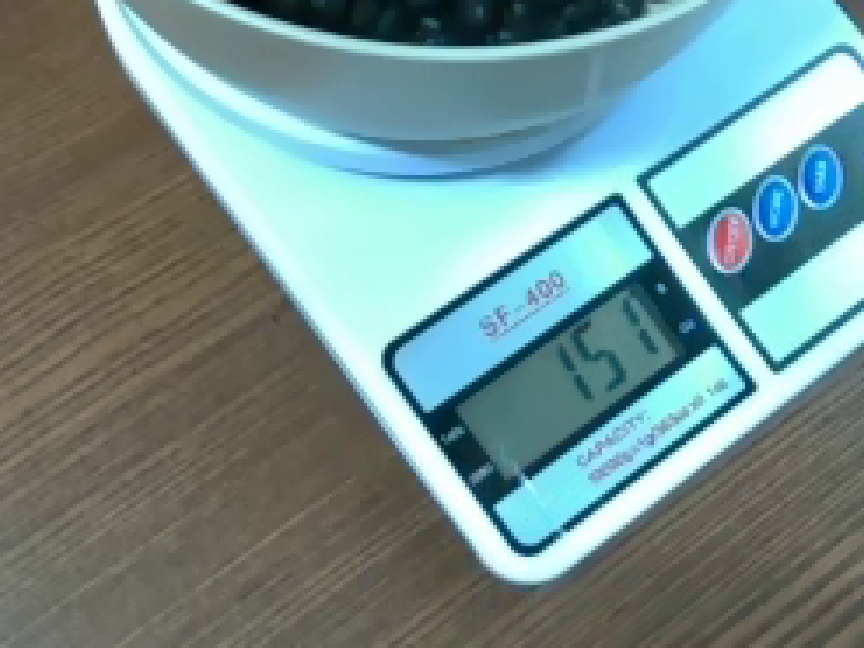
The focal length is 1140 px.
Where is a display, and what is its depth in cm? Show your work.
Position in the image: (610, 352)
Edges: (484, 444), (655, 317)
Span in pixels = √((655 - 484)² + (444 - 317)²) = 213 px
Real span ≈ 4.9 cm
Distance = focal length × real span / span in pixels = 1140 × 4.9 / 213 = 26.2 cm
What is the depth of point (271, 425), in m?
0.26
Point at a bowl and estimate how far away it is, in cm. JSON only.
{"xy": [407, 92], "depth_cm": 18.7}
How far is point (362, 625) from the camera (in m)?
0.25
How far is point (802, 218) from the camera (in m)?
0.27
